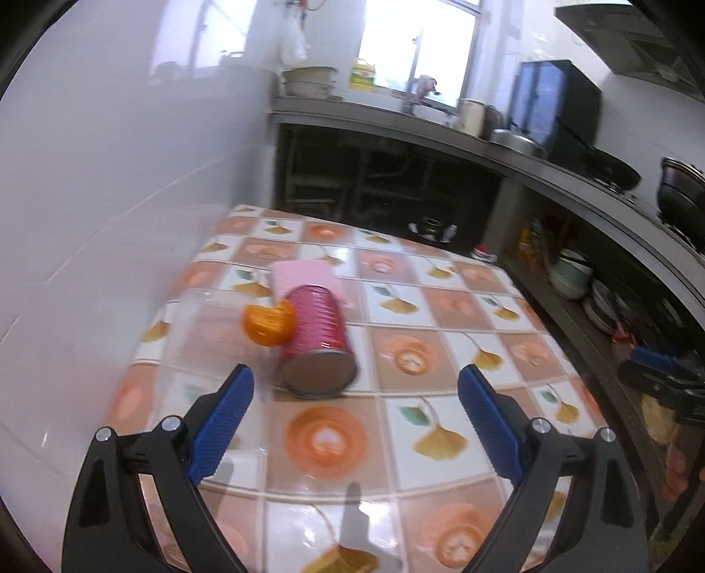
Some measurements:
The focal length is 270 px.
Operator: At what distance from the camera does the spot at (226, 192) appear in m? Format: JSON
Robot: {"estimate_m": 0.566}
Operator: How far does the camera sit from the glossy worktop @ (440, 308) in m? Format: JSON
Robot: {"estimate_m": 0.379}
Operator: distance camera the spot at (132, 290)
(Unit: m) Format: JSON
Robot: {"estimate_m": 0.233}
